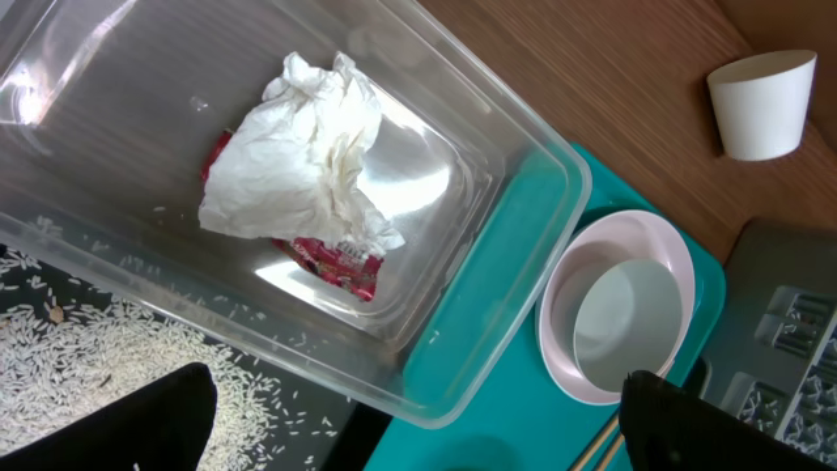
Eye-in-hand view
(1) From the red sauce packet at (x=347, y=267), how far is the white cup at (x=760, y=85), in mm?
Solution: 391 mm
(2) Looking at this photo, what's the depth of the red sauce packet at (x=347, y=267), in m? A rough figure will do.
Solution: 0.28 m
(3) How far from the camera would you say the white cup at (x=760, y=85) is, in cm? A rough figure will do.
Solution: 37 cm
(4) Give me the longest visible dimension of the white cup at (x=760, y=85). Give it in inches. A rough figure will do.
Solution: 4 in
